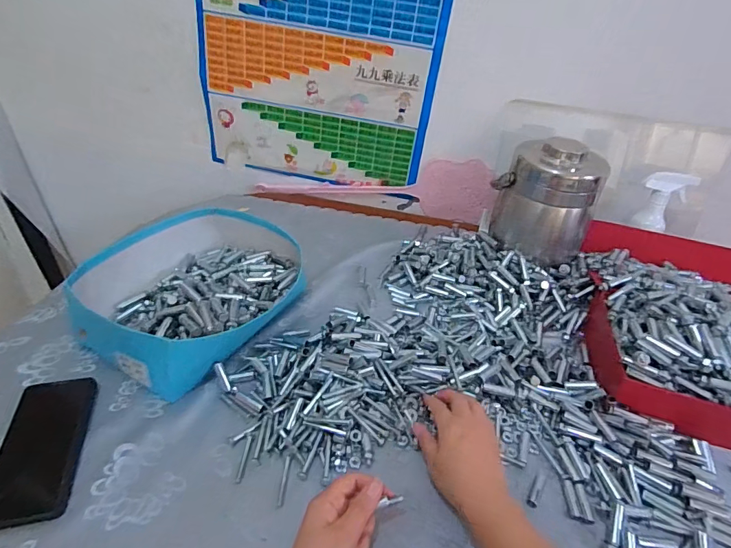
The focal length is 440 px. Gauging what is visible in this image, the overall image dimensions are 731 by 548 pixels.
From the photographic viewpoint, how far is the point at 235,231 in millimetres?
757

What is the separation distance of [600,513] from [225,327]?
47.3 centimetres

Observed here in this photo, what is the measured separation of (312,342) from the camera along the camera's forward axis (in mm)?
611

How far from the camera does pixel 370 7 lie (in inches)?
30.03

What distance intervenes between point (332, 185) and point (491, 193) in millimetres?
349

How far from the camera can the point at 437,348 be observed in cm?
60.8

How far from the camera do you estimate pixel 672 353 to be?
52.2cm

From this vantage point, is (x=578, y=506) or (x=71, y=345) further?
(x=71, y=345)

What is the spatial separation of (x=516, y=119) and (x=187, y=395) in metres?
0.737

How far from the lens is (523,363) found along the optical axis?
23.86 inches

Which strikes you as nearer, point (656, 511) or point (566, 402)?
point (656, 511)

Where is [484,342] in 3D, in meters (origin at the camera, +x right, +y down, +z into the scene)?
(0.171, 0.098, 0.630)

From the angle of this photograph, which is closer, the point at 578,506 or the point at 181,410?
the point at 578,506

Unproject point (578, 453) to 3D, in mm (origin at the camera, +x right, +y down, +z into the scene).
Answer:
(251, 212, 516)

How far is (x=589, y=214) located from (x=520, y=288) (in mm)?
170

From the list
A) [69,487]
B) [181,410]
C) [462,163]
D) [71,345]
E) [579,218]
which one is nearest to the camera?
[69,487]

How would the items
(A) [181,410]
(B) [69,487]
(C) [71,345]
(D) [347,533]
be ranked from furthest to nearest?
(C) [71,345]
(A) [181,410]
(B) [69,487]
(D) [347,533]

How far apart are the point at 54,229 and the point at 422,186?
1.029 m

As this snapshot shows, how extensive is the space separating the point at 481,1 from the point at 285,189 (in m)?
0.536

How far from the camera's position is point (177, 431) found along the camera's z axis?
1.656 ft

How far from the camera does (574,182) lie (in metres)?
0.689

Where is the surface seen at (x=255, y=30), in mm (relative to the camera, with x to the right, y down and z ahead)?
(-204, -454, 816)

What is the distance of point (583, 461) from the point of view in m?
0.510
